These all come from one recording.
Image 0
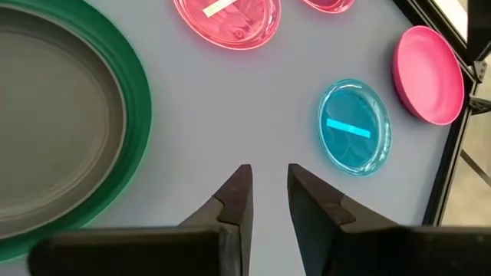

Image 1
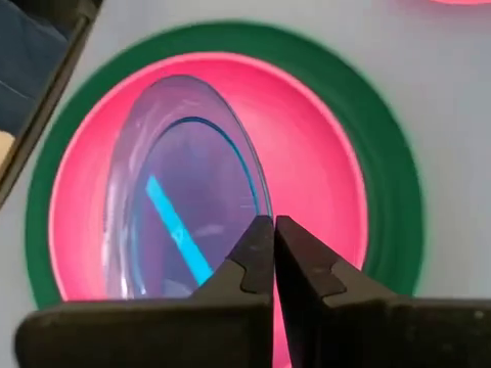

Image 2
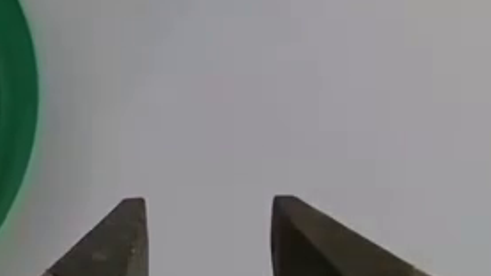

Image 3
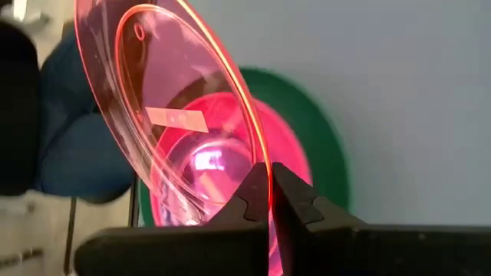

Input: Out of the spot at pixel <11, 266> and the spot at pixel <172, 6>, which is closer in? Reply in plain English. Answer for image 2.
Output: The spot at pixel <11, 266>, I think.
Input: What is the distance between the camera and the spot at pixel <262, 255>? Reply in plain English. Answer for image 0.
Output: About 31.5 cm.
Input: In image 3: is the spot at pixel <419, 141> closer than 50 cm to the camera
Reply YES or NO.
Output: YES
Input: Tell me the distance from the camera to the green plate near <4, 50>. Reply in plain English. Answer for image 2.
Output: About 28.6 cm from the camera.
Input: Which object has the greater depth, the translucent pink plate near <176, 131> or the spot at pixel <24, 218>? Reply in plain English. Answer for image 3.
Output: The spot at pixel <24, 218> sits farther back.
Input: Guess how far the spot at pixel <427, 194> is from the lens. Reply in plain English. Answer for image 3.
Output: That's 20.5 cm.
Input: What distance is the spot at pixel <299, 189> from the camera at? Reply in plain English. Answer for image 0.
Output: Maybe 8.6 cm.
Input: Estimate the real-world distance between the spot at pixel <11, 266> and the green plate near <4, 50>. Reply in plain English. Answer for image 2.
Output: They're about 11.2 cm apart.
